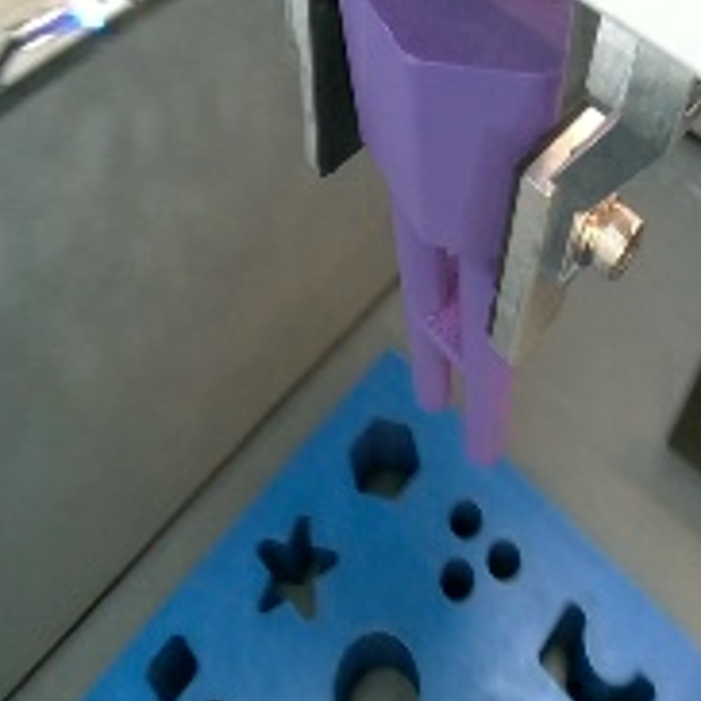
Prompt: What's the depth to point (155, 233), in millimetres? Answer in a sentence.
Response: Point (155, 233) sits 396 mm from the camera.

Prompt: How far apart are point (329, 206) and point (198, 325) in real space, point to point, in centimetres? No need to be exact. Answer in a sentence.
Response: Measured point to point, point (329, 206) and point (198, 325) are 12 cm apart.

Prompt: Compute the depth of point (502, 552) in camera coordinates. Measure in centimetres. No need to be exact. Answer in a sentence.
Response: In camera coordinates, point (502, 552) has a depth of 33 cm.

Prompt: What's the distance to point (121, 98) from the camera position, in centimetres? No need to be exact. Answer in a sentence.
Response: Point (121, 98) lies at roughly 39 cm from the camera.

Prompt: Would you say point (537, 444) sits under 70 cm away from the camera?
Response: yes

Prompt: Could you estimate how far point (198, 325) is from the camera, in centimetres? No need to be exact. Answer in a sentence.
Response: Along the camera's viewing axis, point (198, 325) is 41 cm out.

